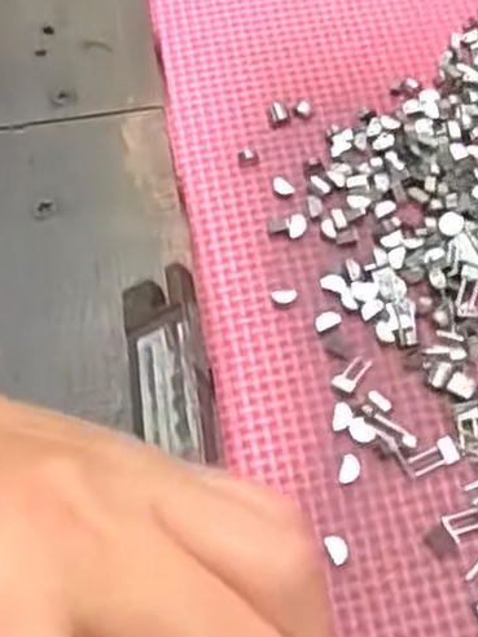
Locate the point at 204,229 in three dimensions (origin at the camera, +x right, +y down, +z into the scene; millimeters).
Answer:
(-10, -25, 263)

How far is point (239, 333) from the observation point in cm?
24.5

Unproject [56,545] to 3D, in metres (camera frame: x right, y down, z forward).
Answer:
(-0.030, 0.038, 0.161)

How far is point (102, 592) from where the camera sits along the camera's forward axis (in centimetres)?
15.9

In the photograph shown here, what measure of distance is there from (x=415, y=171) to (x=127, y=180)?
0.09 m

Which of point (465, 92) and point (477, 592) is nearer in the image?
point (477, 592)

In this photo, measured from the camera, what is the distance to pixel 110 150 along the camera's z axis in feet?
0.97

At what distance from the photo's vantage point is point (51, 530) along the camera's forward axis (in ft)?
0.53

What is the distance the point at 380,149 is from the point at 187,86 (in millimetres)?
66

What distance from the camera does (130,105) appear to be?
302mm

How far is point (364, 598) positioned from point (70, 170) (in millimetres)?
157

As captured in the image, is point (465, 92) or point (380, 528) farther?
point (465, 92)

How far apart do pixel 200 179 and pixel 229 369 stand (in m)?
0.06

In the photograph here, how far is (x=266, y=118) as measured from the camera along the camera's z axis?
10.82 inches

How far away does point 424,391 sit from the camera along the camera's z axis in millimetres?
231

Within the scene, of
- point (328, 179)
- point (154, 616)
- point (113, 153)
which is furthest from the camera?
point (113, 153)

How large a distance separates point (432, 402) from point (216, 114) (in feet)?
0.36

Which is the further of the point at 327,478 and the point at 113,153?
the point at 113,153

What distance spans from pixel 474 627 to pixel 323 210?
4.50 inches

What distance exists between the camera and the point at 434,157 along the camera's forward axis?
26.3 cm

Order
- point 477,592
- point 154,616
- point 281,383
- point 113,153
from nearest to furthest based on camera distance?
1. point 154,616
2. point 477,592
3. point 281,383
4. point 113,153

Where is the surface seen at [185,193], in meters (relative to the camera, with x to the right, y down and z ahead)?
(-0.015, -0.036, 0.270)

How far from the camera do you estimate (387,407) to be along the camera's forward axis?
0.749ft
